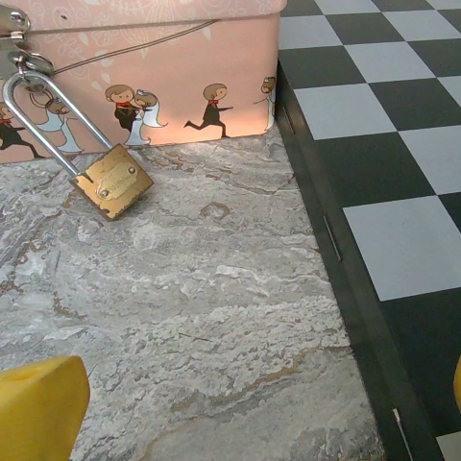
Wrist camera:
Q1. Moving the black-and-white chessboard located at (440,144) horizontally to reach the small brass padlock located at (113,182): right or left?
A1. left

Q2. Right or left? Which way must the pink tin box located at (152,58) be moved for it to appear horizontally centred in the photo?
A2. right

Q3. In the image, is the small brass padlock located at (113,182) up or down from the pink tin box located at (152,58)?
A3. down

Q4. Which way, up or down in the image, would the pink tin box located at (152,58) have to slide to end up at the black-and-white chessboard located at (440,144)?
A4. down

